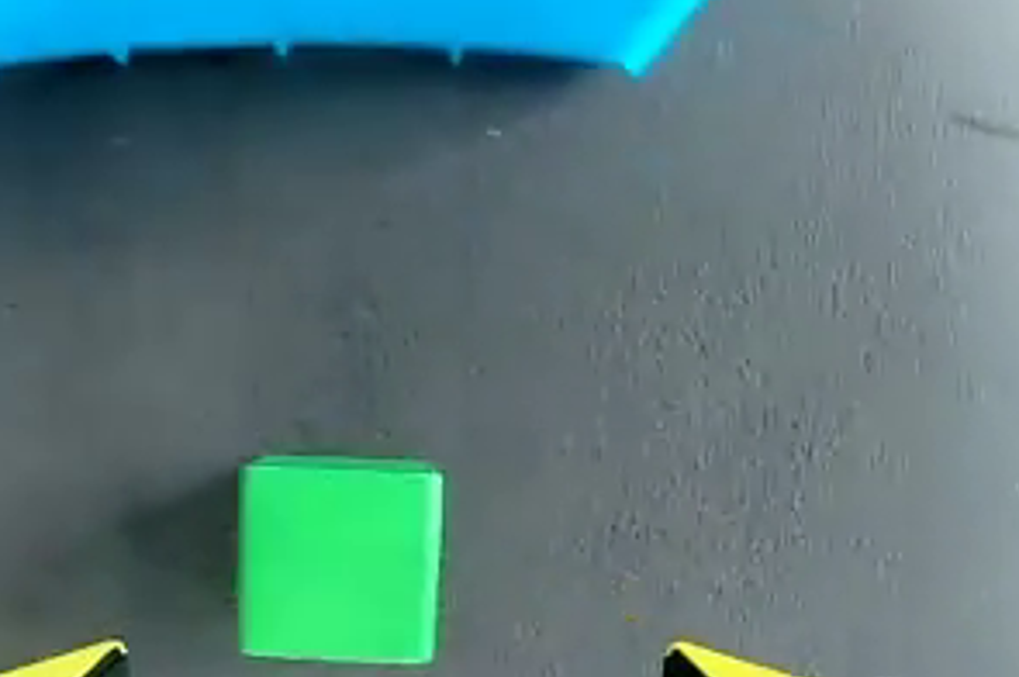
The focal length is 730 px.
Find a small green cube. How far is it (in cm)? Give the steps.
Position in the image: (340, 557)
Edge pixels: (340, 457), (340, 661)
Apparent size = 661 − 457 = 204 px
True size ≈ 3.1 cm
Depth = focal length × true size / apparent size = 730 × 3.1 / 204 = 11.1 cm
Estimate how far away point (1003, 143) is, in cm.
14.2
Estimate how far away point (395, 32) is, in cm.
12.7
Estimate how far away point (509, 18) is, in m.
0.12
